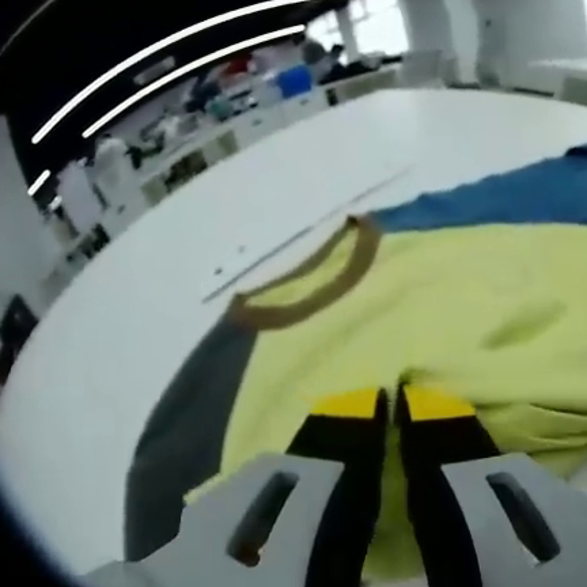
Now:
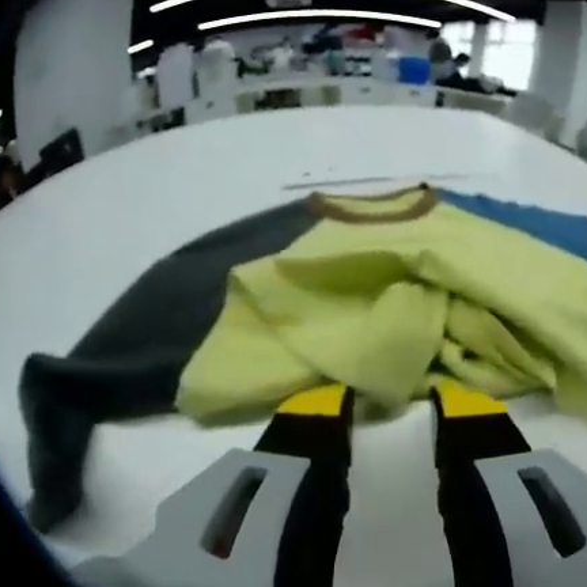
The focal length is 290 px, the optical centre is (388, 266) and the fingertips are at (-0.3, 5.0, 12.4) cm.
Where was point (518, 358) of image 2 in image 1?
[582, 424]
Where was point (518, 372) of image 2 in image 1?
out of view
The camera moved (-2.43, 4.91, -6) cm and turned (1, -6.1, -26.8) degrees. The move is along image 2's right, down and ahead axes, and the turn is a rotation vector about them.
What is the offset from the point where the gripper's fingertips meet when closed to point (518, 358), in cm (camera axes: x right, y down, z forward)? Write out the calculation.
Same point in image 1: (582, 424)
Lens distortion: too large to triangulate
Estimated depth ≈ 13.0 cm
Right of the camera ≈ 6.5 cm
Down from the camera ≈ 4.6 cm
Offset = (right, down, depth) − fingertips = (6.5, 4.6, 13.0) − (-0.3, 5.0, 12.4) = (6.8, -0.4, 0.6) cm
Between the fingers? no
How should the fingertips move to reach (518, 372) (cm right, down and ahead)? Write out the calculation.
Same point in image 1: out of view, so can't triangulate
Estimated depth ≈ 13.3 cm
Right of the camera ≈ 6.8 cm
Down from the camera ≈ 5.6 cm
Offset = (right, down, depth) − fingertips = (6.8, 5.6, 13.3) − (-0.3, 5.0, 12.4) = (7.1, 0.6, 0.9) cm
Between the fingers? no
